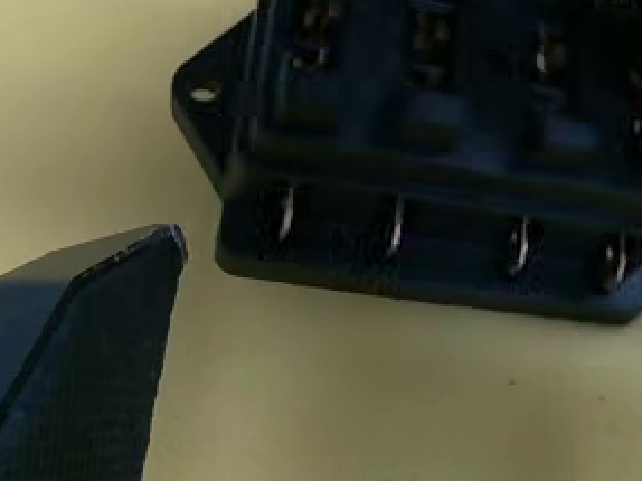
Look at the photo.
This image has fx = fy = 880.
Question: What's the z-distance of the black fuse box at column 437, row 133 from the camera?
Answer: 11.2 cm

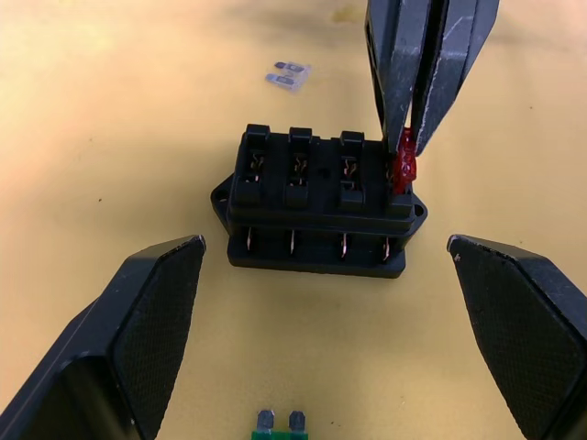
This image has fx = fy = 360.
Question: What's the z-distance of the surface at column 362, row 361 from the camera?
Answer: 12.5 cm

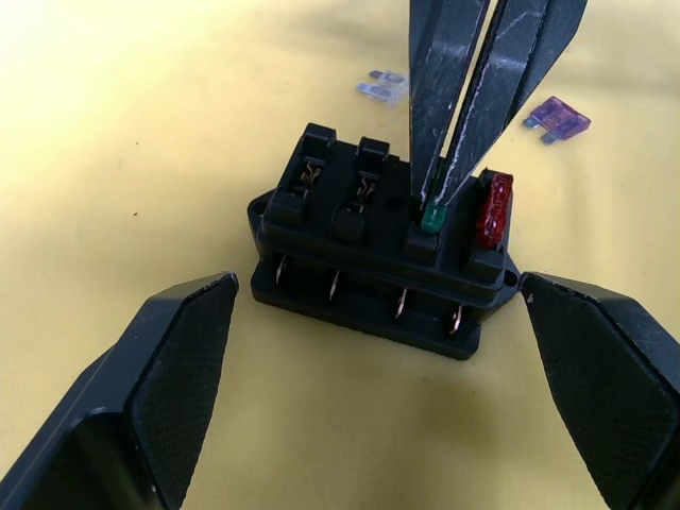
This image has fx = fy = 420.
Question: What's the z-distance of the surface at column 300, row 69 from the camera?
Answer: 18.1 cm

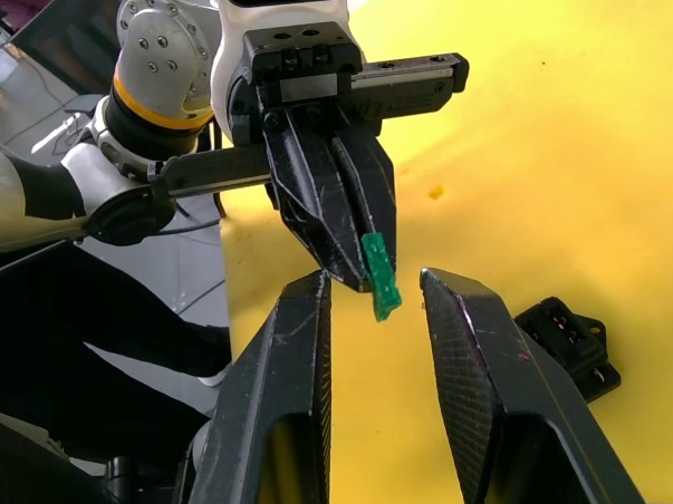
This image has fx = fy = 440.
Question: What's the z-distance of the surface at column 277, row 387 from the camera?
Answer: 6.1 cm

